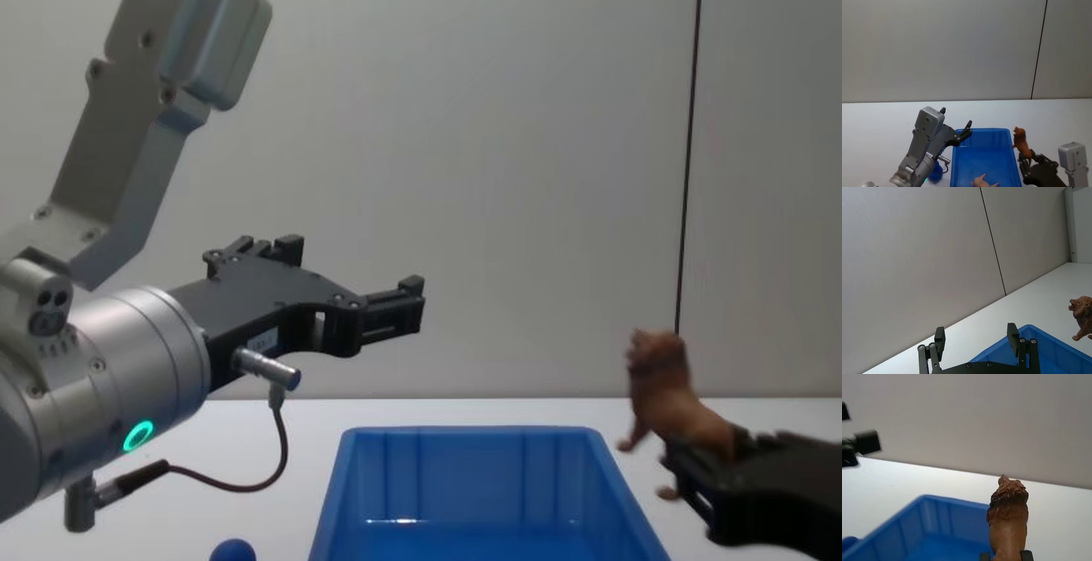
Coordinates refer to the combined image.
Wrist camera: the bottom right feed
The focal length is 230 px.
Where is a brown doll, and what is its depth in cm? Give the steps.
Position in the image: (1009, 526)
Edge pixels: (990, 540), (1025, 540)
Span in the image = 1025 - 990 = 35 px
True span ≈ 2.6 cm
Distance = focal length * true span / span in the image = 230 * 2.6 / 35 = 17.1 cm
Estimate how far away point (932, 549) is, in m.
0.36
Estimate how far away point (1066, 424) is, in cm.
50.3
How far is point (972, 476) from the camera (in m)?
0.61
